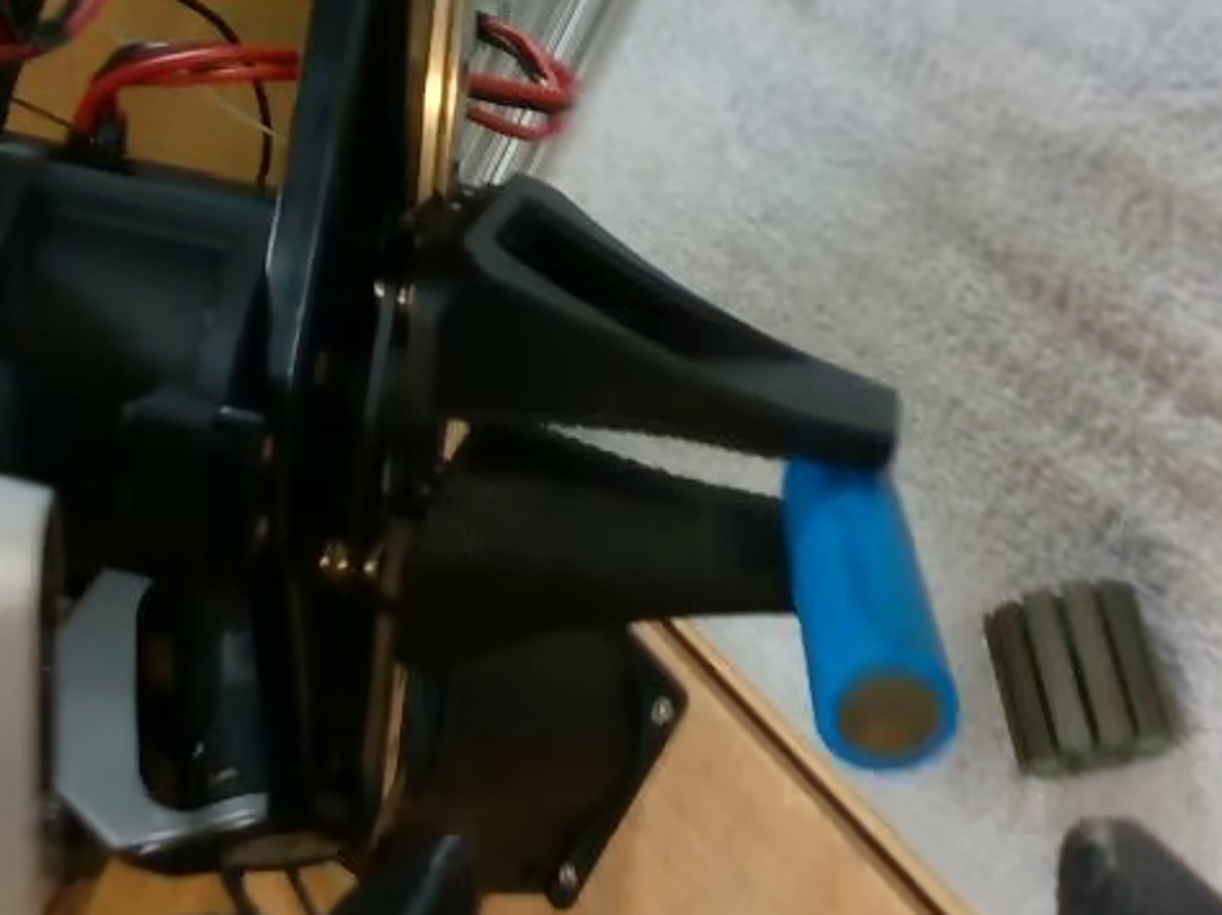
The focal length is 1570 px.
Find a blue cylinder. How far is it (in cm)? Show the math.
Location: (882, 684)
Opposite edges: (800, 622), (927, 600)
Span in the image = sqrt((927 - 800)**2 + (622 - 600)**2) = 129 px
True span ~ 1.7 cm
Depth = focal length * true span / span in the image = 1570 * 1.7 / 129 = 20.7 cm
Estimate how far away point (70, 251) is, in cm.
22.2
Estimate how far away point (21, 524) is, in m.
0.181
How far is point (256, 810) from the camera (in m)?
0.257
